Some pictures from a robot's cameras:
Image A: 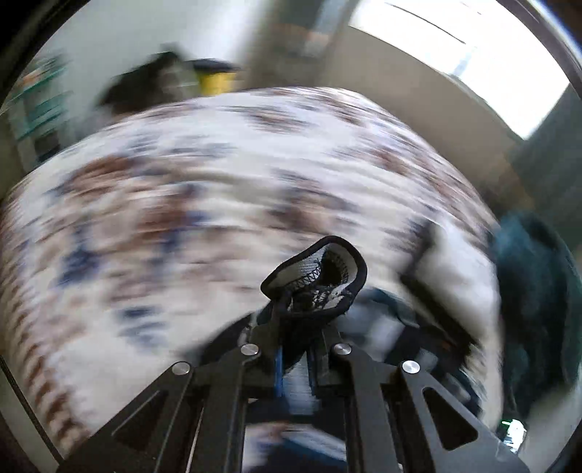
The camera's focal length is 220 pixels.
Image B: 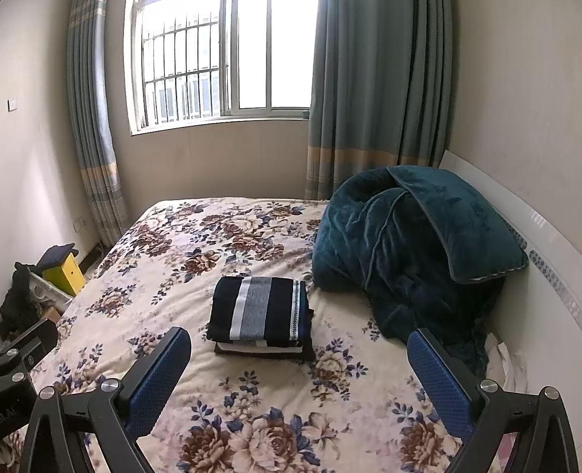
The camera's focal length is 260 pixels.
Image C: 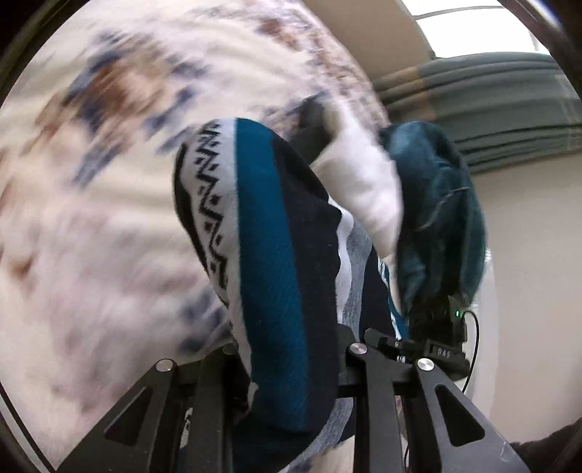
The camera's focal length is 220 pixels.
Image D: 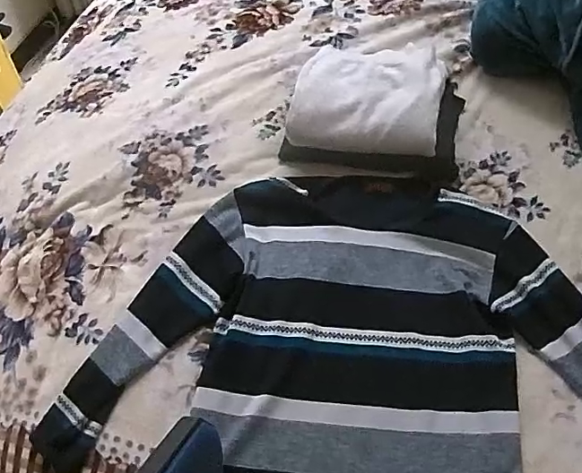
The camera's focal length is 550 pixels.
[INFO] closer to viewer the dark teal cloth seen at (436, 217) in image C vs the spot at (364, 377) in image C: The spot at (364, 377) in image C
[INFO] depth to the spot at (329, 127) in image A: 59.4 cm
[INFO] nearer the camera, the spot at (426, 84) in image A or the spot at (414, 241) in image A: The spot at (414, 241) in image A
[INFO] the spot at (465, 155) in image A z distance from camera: 96.5 cm
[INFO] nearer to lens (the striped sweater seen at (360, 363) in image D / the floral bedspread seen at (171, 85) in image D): The striped sweater
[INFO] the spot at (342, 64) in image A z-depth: 112.2 cm
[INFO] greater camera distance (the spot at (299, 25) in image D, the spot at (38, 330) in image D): The spot at (299, 25) in image D
